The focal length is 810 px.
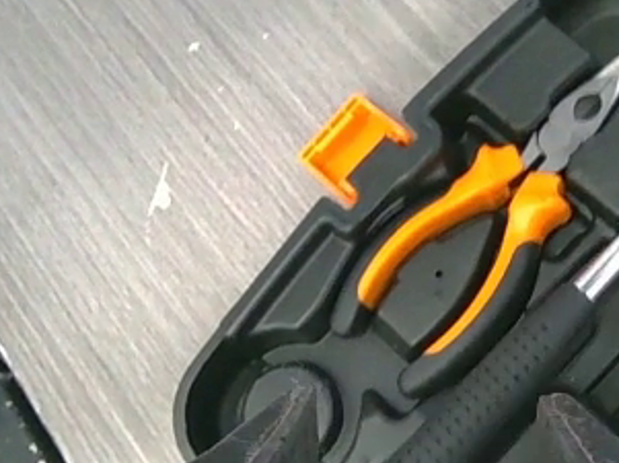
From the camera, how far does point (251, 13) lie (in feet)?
1.231

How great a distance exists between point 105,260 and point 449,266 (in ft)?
0.522

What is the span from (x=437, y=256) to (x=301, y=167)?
0.080 m

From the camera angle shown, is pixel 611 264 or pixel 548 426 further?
pixel 611 264

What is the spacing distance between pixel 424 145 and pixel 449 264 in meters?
0.044

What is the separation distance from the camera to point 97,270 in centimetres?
36.9

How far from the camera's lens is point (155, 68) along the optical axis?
1.267ft

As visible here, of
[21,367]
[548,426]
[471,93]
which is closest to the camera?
[548,426]

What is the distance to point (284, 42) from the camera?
0.365 meters

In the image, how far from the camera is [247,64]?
1.209ft

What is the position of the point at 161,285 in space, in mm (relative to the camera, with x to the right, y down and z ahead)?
(-61, 23, 355)

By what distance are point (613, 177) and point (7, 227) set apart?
271 mm

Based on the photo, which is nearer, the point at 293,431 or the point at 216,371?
the point at 293,431

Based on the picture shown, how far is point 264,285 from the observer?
0.985 feet

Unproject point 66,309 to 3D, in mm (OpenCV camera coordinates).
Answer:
(-104, 35, 370)

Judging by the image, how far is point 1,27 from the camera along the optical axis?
426 millimetres

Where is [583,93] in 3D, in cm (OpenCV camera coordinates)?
(9.9, -5.0, 28.6)

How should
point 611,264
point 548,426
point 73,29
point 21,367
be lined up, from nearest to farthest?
point 548,426, point 611,264, point 21,367, point 73,29

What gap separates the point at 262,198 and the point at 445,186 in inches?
3.41

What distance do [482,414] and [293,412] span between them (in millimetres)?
155

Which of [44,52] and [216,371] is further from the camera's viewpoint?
[44,52]

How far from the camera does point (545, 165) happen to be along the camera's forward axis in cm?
28.3

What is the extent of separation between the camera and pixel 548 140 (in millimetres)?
285
